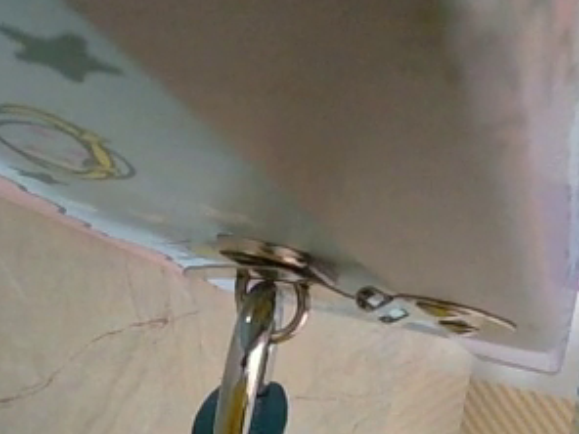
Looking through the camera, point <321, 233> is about 86 mm away.
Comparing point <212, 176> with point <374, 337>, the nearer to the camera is point <212, 176>.
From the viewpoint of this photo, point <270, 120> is 61 mm away.
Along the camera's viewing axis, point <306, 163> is 68 mm out.
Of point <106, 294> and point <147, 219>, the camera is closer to point <147, 219>.
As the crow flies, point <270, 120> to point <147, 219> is 47 mm.
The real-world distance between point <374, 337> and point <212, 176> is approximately 248 mm.
